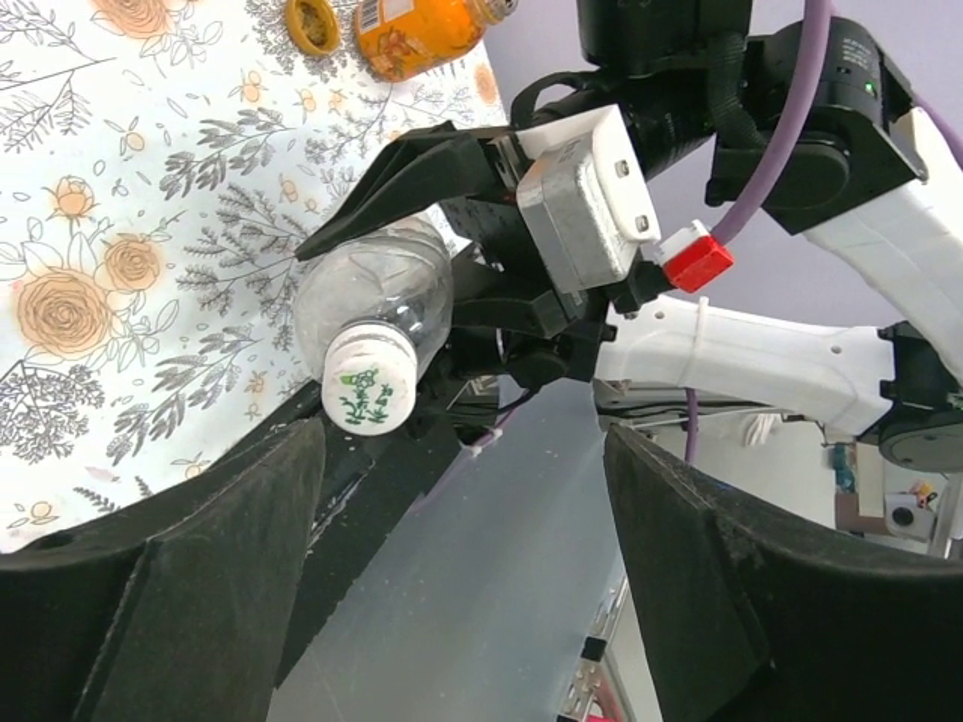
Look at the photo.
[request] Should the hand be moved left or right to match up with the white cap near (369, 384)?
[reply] Left.
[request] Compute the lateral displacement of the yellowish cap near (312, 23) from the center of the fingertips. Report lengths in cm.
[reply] Left 11.0 centimetres.
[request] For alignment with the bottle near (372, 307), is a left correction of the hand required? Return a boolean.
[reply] True
